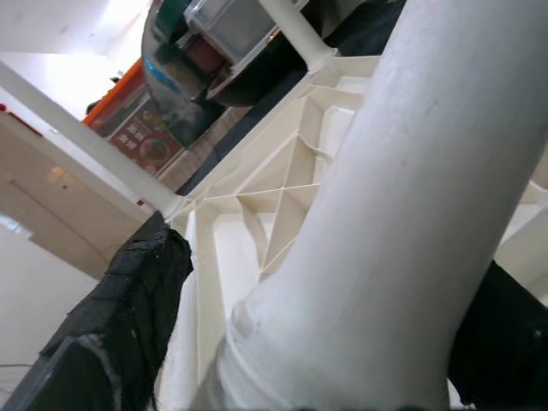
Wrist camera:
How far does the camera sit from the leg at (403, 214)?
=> 6 centimetres.
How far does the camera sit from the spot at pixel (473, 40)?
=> 6 centimetres.
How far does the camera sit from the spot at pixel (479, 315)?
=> 7 centimetres.
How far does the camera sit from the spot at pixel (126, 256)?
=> 8 centimetres.
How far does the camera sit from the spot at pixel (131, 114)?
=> 106 centimetres.
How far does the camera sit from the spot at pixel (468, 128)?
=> 6 centimetres.
